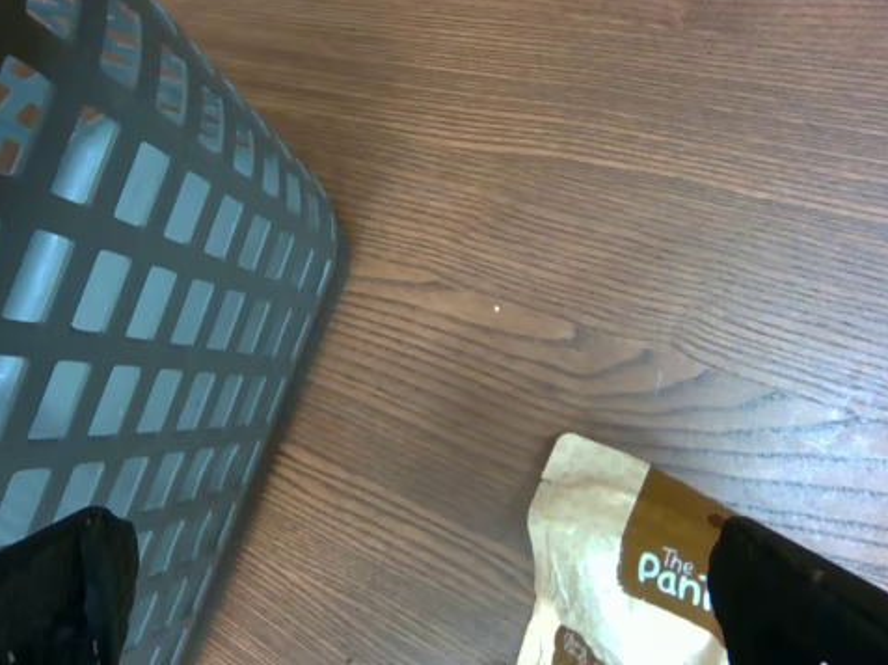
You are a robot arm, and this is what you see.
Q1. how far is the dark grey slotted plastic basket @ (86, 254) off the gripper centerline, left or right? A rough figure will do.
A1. left 10 centimeters

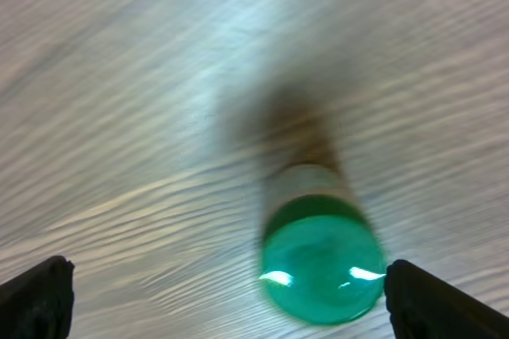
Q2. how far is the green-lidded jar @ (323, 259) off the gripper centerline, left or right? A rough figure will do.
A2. right 4 centimeters

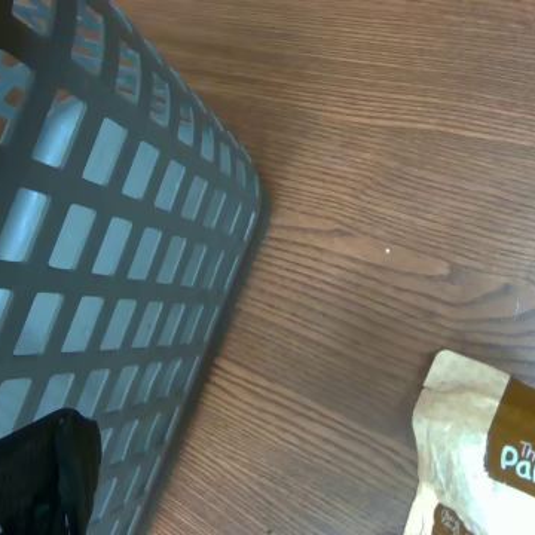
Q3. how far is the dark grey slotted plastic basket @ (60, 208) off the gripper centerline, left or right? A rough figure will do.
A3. left 10 centimeters

